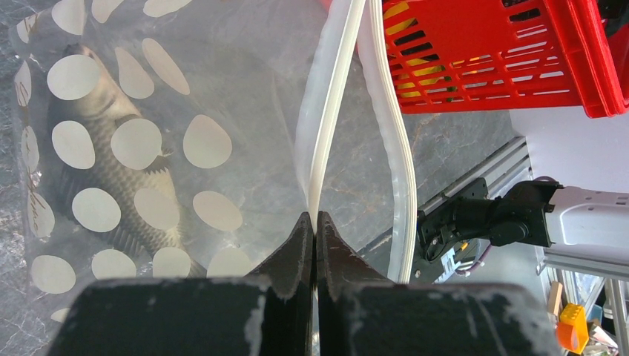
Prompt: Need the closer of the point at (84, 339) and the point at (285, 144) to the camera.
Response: Going with the point at (84, 339).

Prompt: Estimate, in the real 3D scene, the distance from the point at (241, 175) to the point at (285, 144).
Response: That's roughly 0.06 m.

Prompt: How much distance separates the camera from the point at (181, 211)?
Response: It's roughly 0.29 m from the lens.

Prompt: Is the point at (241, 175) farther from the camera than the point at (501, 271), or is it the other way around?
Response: The point at (501, 271), I'd say.

